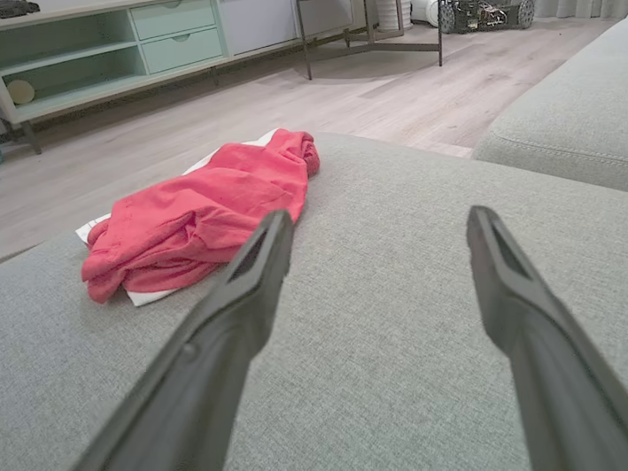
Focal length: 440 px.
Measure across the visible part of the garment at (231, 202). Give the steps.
Actual size ≈ 23.0 cm
Endpoints: (84, 280), (317, 157)
Size in the image = √((317 − 84)² + (280 − 157)²) = 263 px
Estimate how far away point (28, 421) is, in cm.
23.9
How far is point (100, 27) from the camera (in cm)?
200.8
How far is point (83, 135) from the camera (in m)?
1.933
